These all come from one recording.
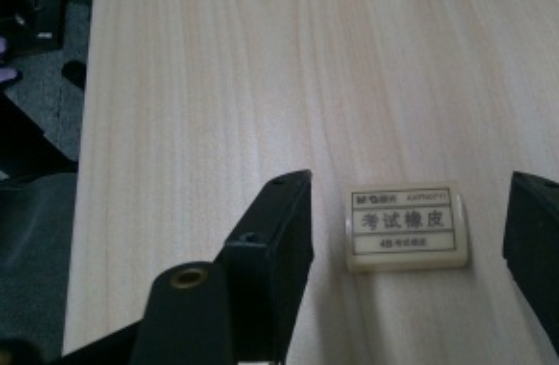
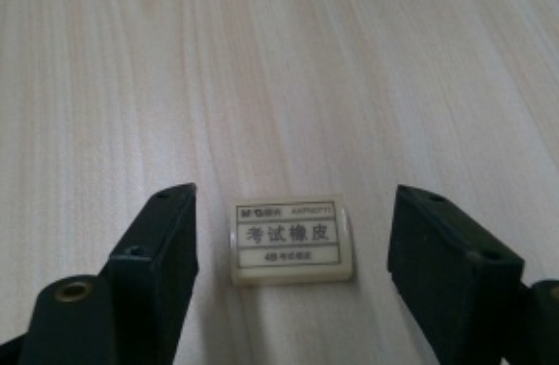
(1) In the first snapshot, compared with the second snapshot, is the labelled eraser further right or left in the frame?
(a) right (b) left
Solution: a
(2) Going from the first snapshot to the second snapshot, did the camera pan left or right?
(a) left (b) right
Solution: b
